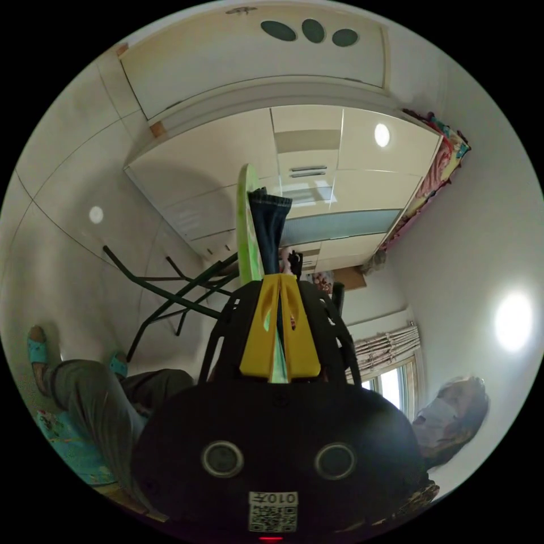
Can you tell me whether the point at (398, 317) or the point at (229, 200) is closer to the camera?
The point at (229, 200)

Could you check if the point at (343, 270) is closer to the camera than 2m?
No

How far from the camera would you say the point at (202, 142) is?
0.61m

In terms of distance from the camera, by what margin does the point at (355, 323) exceed the point at (178, 326)?
1.46m

